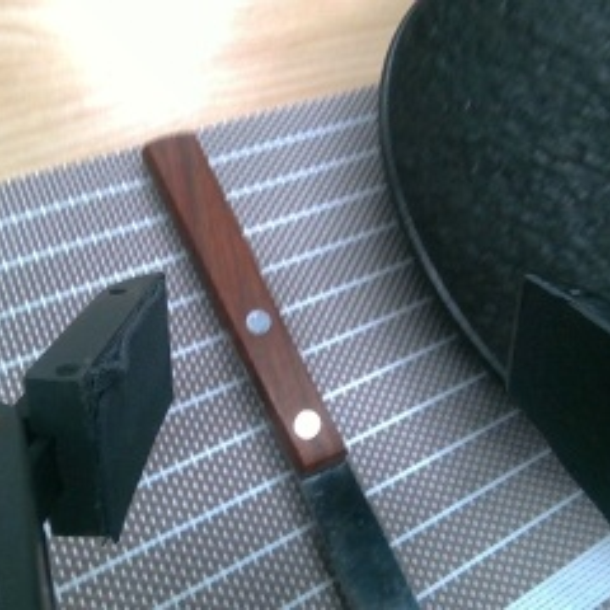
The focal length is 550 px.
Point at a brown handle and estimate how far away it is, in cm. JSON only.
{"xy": [174, 156], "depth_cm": 15.1}
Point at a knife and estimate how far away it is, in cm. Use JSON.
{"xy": [362, 560], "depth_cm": 12.2}
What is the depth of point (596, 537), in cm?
14.2
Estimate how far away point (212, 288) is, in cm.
14.0
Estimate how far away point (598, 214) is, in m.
0.17
